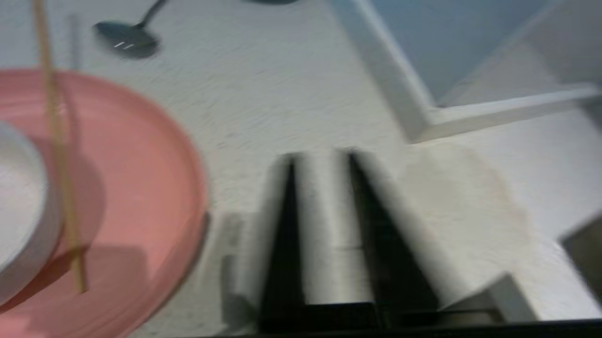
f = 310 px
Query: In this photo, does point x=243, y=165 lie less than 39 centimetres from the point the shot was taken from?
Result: yes
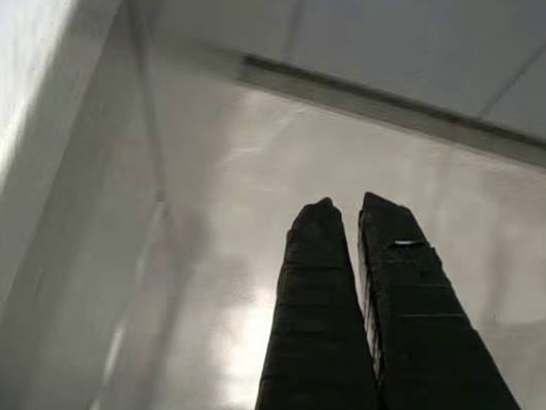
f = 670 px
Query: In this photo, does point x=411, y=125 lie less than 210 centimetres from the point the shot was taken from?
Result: yes
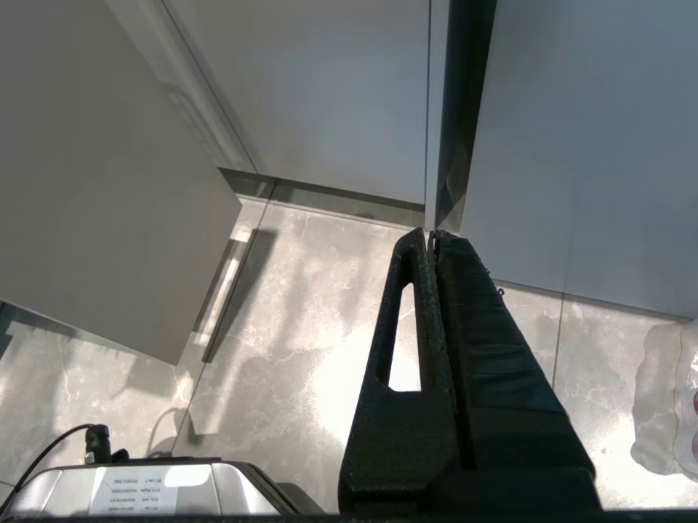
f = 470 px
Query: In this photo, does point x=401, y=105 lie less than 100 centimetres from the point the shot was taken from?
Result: yes
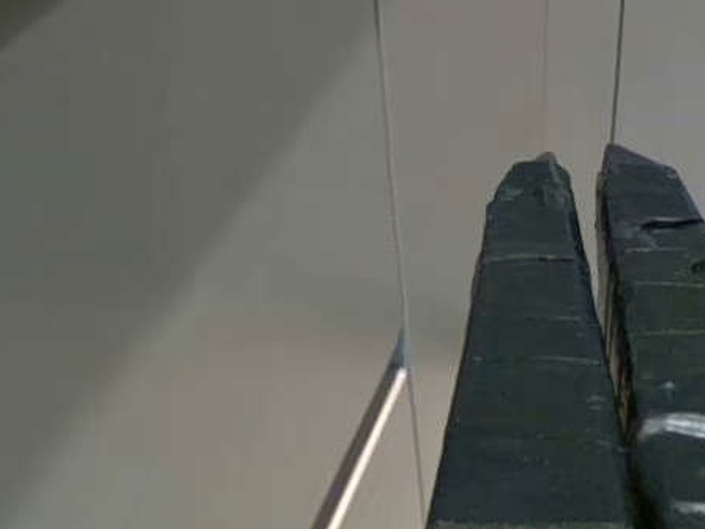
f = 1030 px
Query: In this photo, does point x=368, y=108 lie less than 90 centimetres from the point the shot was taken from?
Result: yes
